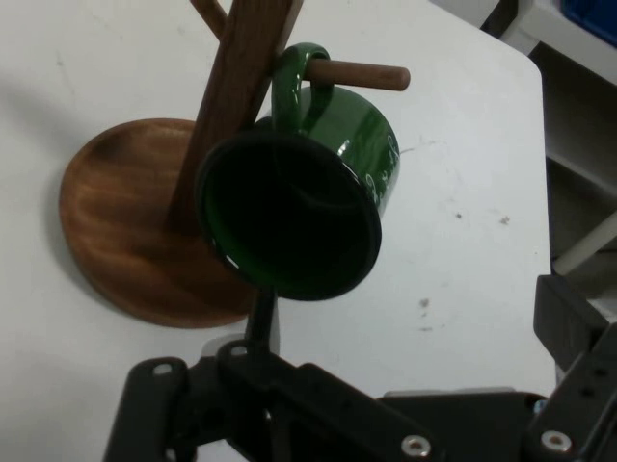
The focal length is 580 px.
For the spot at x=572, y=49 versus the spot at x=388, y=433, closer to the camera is the spot at x=388, y=433.
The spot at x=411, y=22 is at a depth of 63.8 cm.
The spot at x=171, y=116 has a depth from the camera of 41.8 cm.
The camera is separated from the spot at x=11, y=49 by 40.0 cm.
